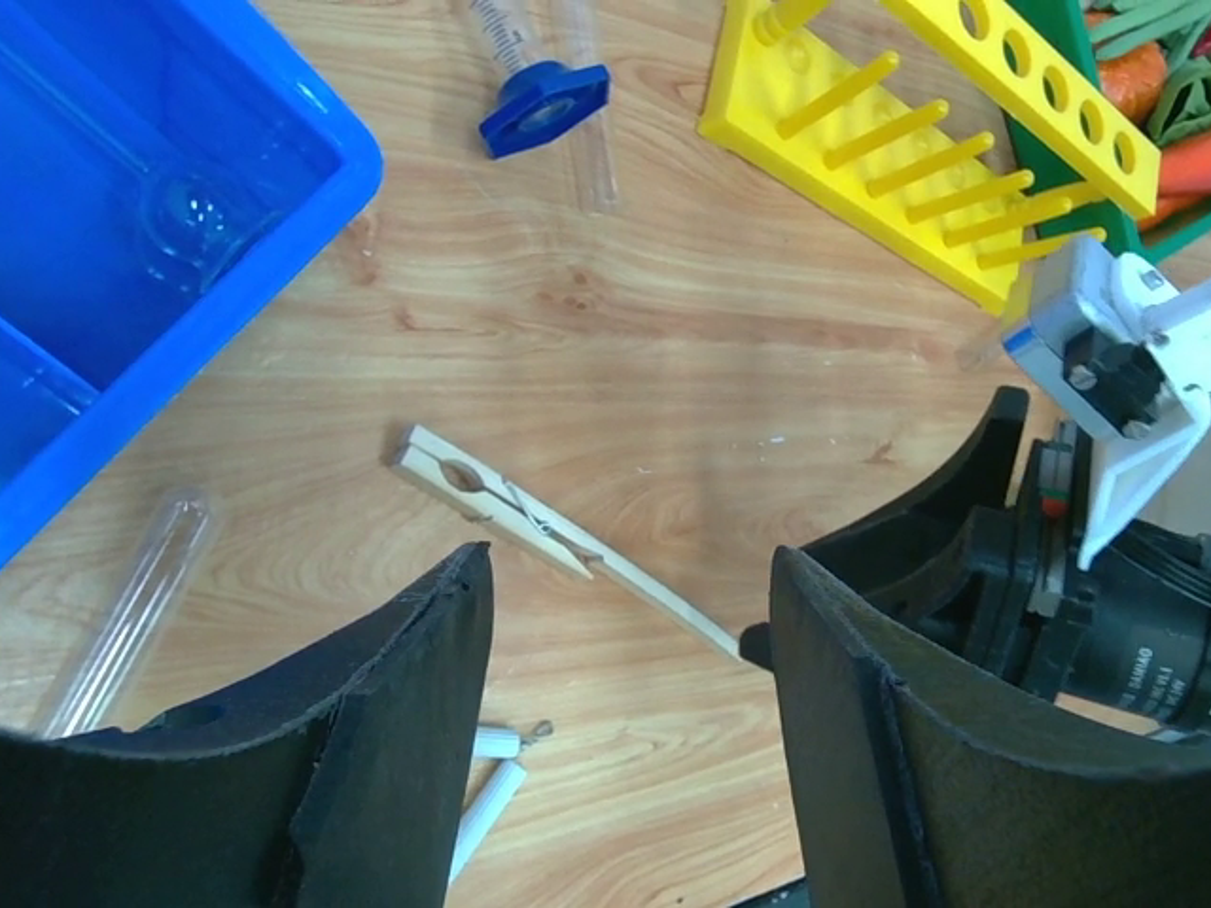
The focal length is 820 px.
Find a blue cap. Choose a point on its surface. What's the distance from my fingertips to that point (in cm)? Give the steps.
Where the fingertips would meet: pixel (629, 558), depth ≈ 14.9 cm
Blue cap: pixel (553, 95), depth ≈ 28.9 cm
Forward = object depth - fingertip depth = 28.9 - 14.9 = 14.0 cm
Right of the fingertips ≈ -2.8 cm
Down from the fingertips ≈ -14.7 cm
Total distance = √(forward² + right² + down²) = √(14.0² + (-2.8)² + (-14.7)²) = 20.5 cm
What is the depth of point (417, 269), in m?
0.304
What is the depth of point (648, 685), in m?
0.349
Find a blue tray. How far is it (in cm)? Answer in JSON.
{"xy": [101, 161], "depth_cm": 25.0}
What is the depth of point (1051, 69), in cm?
38.5
